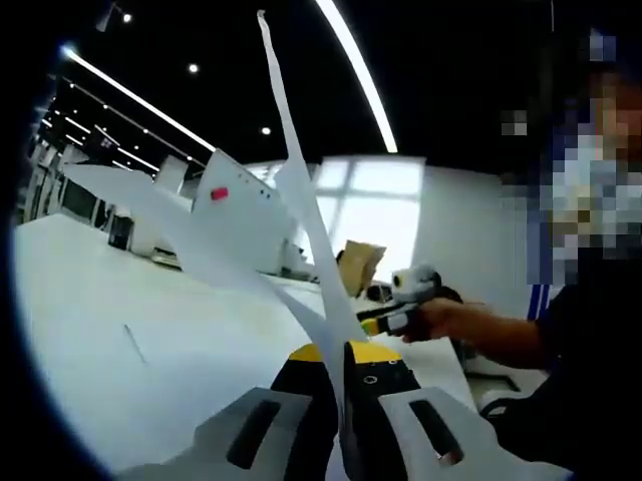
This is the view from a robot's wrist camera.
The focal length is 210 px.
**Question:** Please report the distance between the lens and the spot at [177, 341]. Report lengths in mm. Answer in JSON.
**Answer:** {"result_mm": 176}

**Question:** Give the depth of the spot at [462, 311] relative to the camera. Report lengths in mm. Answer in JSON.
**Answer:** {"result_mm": 325}

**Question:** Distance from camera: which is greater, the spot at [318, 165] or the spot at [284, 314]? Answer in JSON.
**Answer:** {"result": "spot at [318, 165]"}

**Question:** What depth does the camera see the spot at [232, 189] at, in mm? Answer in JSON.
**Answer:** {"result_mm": 1125}

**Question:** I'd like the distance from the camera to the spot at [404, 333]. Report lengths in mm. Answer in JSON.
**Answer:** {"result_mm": 353}

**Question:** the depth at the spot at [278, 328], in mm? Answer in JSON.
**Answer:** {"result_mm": 385}

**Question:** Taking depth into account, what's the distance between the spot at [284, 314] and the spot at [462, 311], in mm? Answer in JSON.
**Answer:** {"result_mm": 415}

